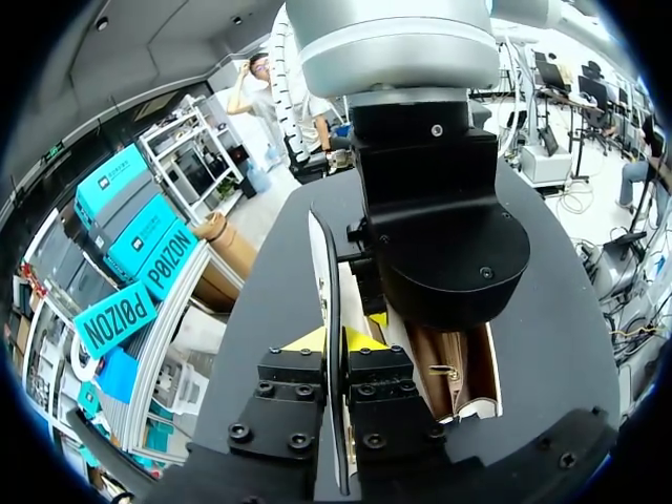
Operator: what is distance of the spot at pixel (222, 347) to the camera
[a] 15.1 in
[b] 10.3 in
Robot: [a] 15.1 in
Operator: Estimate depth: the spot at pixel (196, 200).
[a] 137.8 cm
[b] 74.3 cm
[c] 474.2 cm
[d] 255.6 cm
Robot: [d] 255.6 cm
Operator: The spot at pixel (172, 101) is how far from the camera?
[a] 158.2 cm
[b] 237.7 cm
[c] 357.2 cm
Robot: [b] 237.7 cm
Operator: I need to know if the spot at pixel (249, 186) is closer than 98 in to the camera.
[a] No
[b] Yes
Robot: [a] No
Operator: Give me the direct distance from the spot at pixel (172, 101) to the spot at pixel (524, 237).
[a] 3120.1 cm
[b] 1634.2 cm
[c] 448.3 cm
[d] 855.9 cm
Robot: [c] 448.3 cm
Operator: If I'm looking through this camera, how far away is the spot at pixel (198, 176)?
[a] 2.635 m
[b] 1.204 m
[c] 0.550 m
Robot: [a] 2.635 m
